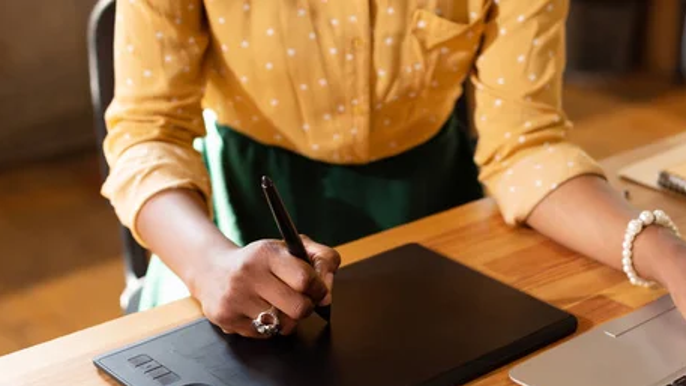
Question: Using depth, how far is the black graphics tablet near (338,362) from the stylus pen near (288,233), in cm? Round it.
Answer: About 12 centimeters.

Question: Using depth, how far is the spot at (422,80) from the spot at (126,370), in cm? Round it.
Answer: About 58 centimeters.

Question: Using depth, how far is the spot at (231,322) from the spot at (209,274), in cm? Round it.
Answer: About 8 centimeters.

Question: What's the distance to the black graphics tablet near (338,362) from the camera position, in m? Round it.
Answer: 1.35 meters from the camera.

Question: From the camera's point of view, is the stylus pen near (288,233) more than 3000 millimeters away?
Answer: No.

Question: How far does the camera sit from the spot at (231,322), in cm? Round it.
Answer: Depth: 139 centimeters.

